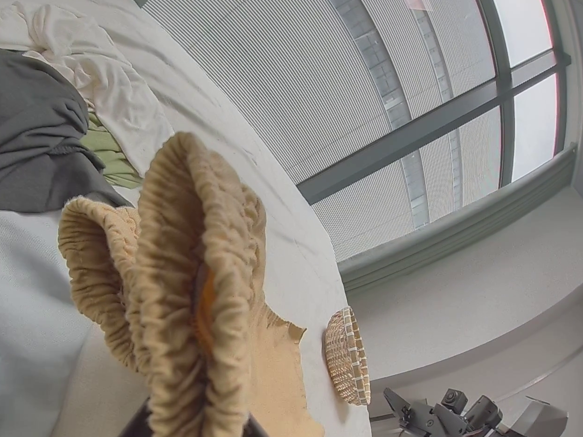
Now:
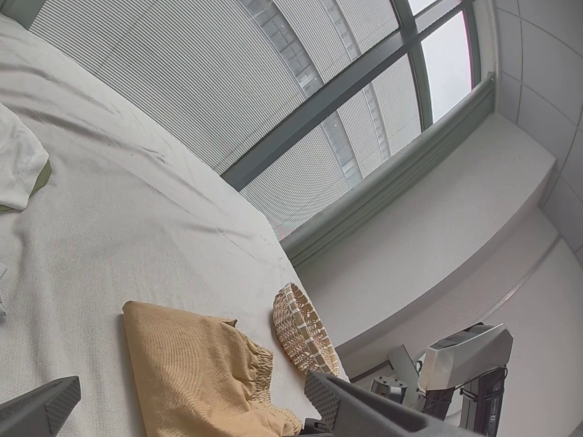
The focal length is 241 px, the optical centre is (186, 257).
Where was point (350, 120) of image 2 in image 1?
[429, 156]
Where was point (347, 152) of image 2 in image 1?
[419, 188]
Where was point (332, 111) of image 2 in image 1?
[415, 148]
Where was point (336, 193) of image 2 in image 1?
[401, 229]
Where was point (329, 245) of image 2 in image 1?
[382, 279]
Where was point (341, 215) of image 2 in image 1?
[401, 252]
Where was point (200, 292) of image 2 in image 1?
[277, 295]
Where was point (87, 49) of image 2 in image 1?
[194, 38]
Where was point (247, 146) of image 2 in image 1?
[327, 163]
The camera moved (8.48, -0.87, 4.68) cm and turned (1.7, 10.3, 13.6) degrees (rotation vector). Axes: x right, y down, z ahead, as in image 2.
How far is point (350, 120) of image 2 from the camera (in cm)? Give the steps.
Same point in image 1: (429, 156)
Lens distortion: too large to triangulate
Estimated depth ≈ 118.3 cm
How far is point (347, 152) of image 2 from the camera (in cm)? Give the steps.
Same point in image 1: (419, 188)
Lens distortion: too large to triangulate
Estimated depth ≈ 134.6 cm
